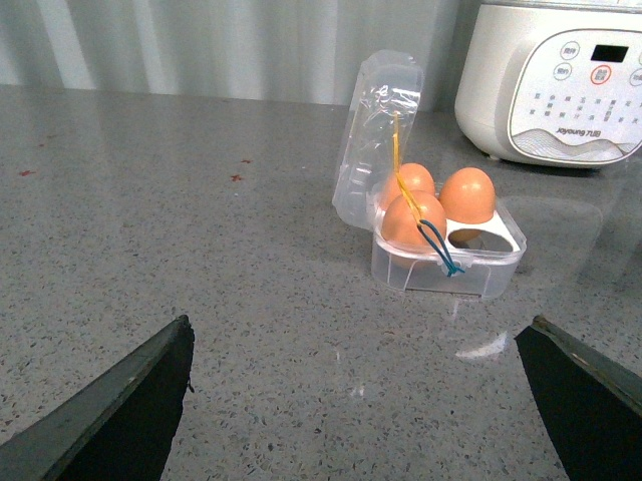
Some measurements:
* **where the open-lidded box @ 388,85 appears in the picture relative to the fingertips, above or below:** above
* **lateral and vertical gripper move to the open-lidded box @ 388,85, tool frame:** 3.2 cm right, then 3.4 cm up
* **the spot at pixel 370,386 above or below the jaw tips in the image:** below
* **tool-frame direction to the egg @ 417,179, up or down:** down
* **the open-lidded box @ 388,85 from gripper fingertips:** 18.2 cm
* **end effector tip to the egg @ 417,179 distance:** 21.0 cm
